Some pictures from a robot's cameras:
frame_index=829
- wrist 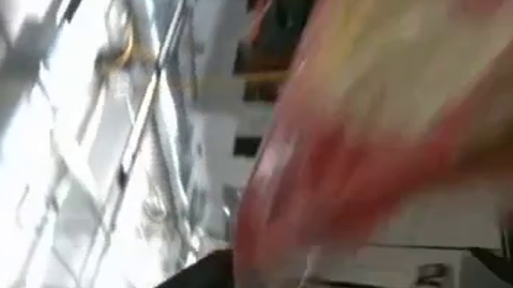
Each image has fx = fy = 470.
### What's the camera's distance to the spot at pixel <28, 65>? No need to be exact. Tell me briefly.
It's 324 cm away.

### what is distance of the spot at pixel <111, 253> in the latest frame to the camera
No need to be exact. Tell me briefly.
It's about 402 cm away.

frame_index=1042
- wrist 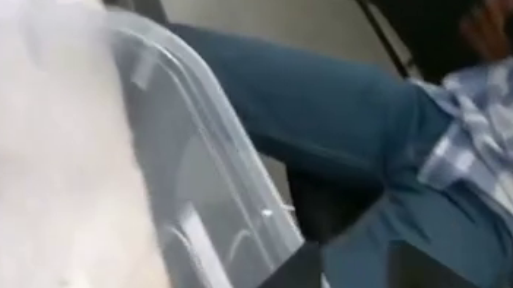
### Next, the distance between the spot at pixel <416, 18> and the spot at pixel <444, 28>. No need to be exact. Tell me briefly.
Somewhere around 18 cm.

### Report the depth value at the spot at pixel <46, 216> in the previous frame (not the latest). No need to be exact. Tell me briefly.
Around 340 cm.

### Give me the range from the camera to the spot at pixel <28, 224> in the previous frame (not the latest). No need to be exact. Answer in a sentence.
The camera is 325 cm from the spot at pixel <28, 224> in the previous frame (not the latest).

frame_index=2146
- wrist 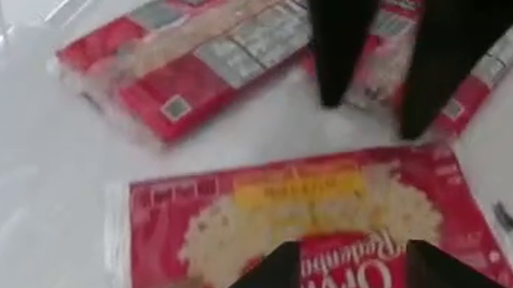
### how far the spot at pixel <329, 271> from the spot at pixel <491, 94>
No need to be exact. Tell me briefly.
About 17 cm apart.

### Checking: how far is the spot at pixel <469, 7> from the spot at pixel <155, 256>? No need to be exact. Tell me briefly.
I'd say 16 cm.

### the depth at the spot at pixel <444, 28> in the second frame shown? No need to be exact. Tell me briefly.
I'd say 203 cm.

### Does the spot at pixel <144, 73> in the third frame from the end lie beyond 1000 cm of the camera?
No

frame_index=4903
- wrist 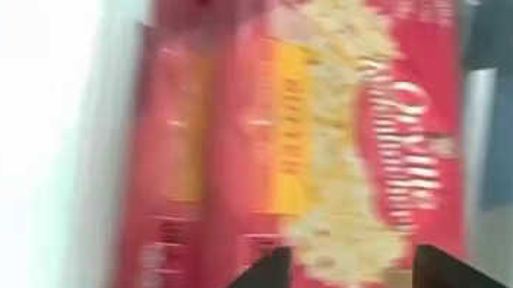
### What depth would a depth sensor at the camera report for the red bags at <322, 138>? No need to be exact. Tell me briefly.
Approximately 18 cm.

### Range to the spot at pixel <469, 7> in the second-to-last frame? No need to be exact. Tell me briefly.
I'd say 17 cm.

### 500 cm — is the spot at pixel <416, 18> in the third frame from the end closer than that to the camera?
Yes

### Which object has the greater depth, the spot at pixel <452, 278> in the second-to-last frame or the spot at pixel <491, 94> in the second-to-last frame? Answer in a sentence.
The spot at pixel <491, 94> in the second-to-last frame is the more distant one.

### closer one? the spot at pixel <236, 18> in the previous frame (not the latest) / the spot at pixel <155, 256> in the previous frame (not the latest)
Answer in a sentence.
Pretty sure it's the spot at pixel <155, 256> in the previous frame (not the latest).

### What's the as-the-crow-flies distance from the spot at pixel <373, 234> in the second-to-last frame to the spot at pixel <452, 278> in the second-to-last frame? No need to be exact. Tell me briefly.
That's roughly 13 cm.

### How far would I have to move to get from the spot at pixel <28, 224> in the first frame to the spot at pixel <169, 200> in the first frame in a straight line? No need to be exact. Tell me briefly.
It's about 161 cm.

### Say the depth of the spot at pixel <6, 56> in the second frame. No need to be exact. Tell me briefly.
The depth is 35 cm.

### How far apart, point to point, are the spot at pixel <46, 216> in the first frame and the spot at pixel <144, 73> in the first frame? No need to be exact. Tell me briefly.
Roughly 163 cm in a straight line.

